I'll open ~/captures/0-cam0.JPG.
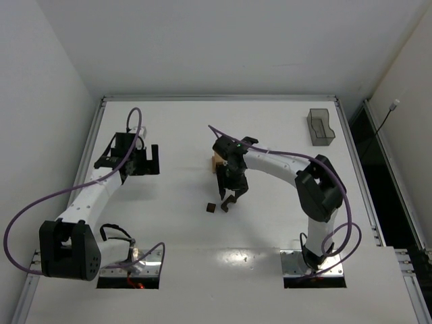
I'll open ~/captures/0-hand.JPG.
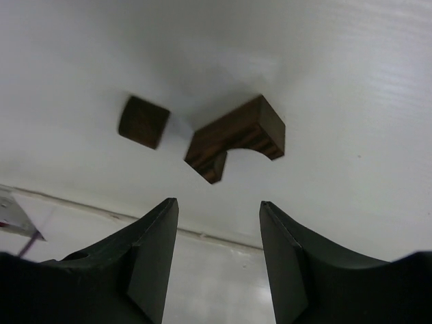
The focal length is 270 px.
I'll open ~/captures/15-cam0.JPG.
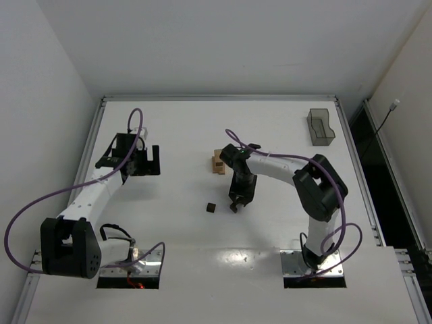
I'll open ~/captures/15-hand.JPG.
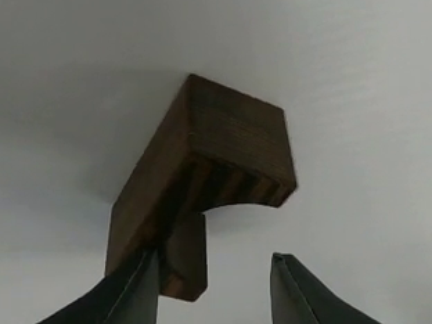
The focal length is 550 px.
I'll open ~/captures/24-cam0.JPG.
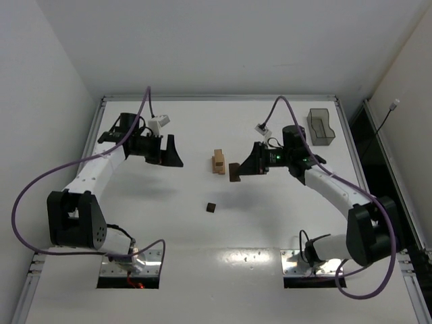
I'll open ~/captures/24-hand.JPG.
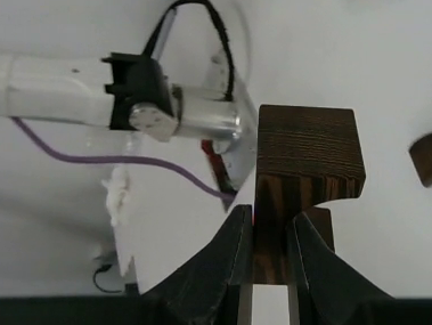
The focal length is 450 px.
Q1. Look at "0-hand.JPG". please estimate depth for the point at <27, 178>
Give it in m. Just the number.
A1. 0.293

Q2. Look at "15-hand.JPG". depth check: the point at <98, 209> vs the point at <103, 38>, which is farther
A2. point at <98, 209>

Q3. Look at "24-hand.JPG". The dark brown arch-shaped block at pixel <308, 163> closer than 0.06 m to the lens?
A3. No.

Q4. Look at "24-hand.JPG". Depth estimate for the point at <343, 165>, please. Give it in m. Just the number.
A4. 0.121

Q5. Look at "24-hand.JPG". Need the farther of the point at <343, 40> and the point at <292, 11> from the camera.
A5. point at <292, 11>

